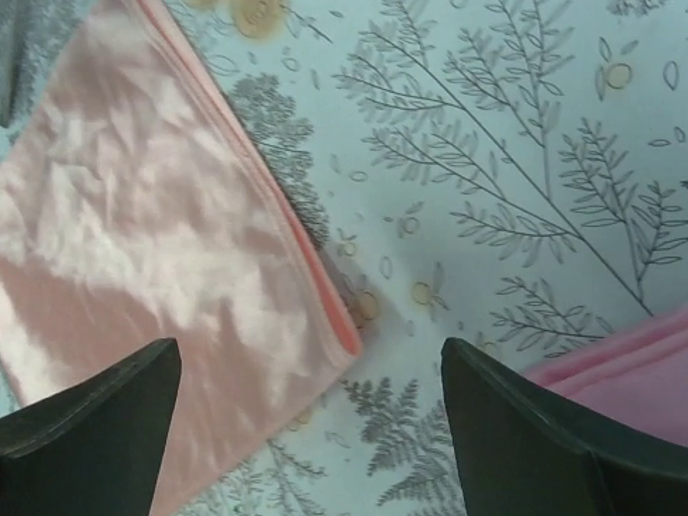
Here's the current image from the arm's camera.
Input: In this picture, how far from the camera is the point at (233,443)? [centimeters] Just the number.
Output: 26.1
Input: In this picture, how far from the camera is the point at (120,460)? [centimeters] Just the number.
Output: 10.2
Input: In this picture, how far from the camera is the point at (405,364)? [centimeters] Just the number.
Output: 21.9
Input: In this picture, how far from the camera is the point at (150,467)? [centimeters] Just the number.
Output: 12.1
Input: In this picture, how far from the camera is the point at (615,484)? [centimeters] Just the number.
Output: 6.5
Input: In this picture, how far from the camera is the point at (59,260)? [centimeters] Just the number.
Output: 32.3
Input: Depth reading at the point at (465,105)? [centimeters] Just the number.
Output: 20.3
